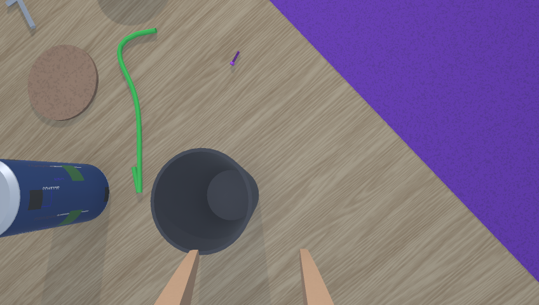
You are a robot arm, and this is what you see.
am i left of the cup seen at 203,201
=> no
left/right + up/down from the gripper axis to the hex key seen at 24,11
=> 0.293 m to the left, 0.071 m up
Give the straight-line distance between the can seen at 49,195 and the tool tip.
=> about 0.234 m
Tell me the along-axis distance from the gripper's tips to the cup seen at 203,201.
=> about 0.173 m
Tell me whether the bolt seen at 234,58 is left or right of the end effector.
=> left
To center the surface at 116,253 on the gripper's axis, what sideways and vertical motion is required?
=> 0.162 m to the left, 0.166 m down
